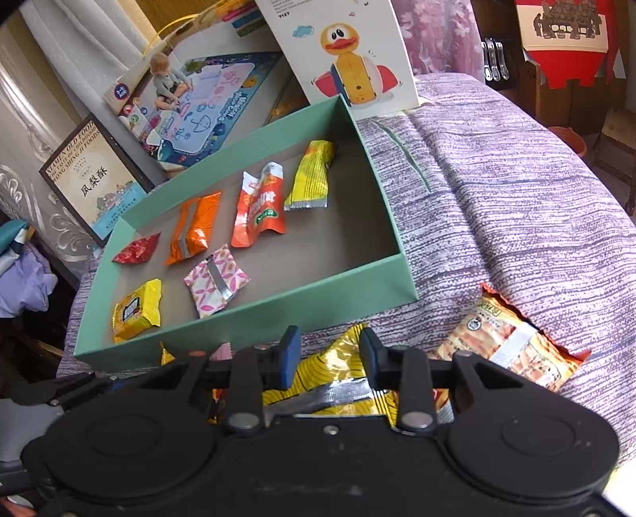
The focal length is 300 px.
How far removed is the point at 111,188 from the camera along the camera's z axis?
1.461 ft

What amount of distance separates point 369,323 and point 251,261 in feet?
0.44

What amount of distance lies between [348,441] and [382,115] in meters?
0.38

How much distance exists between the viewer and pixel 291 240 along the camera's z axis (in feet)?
0.89

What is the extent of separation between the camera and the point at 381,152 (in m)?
0.30

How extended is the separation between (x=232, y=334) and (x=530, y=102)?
796 mm

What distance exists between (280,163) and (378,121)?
0.438ft

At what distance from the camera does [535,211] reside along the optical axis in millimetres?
200

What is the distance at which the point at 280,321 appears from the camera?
0.20 meters

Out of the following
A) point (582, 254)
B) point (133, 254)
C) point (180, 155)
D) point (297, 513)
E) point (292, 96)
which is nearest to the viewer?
point (297, 513)

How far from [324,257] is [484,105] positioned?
0.30m

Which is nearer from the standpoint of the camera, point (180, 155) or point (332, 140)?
point (332, 140)

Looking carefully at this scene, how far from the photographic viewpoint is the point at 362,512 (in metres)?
0.03

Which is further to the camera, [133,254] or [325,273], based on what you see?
[133,254]

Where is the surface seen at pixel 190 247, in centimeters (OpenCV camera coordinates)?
(-15.2, -1.6, 30.0)

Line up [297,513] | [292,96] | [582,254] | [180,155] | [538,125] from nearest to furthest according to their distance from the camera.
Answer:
[297,513]
[582,254]
[538,125]
[292,96]
[180,155]

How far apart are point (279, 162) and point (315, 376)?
272mm

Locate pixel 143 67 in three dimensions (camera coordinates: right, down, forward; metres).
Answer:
(-0.283, -0.297, 0.310)

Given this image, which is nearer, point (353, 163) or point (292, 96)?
point (353, 163)

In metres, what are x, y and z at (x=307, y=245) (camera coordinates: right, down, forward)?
(-0.019, -0.014, 0.260)

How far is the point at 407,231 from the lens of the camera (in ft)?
0.76

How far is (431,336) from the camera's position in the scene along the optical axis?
176 mm

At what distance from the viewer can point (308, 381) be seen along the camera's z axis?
0.539ft
